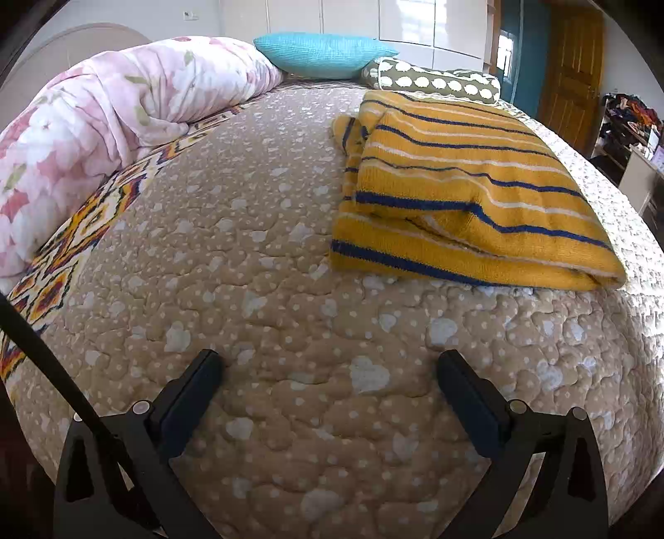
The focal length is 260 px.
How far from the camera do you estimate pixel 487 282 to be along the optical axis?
120mm

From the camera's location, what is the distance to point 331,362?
10.5 centimetres

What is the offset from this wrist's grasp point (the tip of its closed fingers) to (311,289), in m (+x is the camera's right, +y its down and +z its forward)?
(-0.009, -0.029, 0.001)

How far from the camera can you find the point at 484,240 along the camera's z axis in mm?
112

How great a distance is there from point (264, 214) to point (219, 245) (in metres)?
0.040

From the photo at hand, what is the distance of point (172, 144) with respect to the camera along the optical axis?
353mm

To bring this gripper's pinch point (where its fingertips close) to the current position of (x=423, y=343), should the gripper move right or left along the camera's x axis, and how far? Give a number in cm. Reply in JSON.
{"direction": "right", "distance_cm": 4.2}

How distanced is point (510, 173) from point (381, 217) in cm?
10.6

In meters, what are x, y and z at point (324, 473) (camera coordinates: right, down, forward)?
(-0.002, 0.072, 0.074)

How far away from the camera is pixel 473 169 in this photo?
0.137 metres

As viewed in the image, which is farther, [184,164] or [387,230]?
[184,164]

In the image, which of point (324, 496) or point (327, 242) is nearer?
point (324, 496)

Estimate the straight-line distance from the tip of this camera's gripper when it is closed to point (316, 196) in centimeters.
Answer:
11.3

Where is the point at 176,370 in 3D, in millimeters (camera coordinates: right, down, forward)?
(-73, 43, 100)

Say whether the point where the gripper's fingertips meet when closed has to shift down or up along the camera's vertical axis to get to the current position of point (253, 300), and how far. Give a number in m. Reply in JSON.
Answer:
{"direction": "up", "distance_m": 0.024}

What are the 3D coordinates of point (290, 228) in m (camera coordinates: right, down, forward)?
(-0.026, -0.033, 0.164)

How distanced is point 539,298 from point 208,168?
312mm

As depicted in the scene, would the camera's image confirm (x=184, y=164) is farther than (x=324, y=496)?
Yes

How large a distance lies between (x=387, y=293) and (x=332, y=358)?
0.044 metres

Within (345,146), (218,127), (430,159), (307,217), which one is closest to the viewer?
(430,159)

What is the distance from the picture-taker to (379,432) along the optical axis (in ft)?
0.277

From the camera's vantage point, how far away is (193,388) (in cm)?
7.6

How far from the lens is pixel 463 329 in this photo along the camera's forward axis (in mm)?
111

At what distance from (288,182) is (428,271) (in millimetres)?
142

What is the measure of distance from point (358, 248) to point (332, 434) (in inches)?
3.34

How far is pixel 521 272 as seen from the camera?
11.4cm

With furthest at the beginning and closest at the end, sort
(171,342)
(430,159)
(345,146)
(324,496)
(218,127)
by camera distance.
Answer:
(218,127), (345,146), (430,159), (171,342), (324,496)
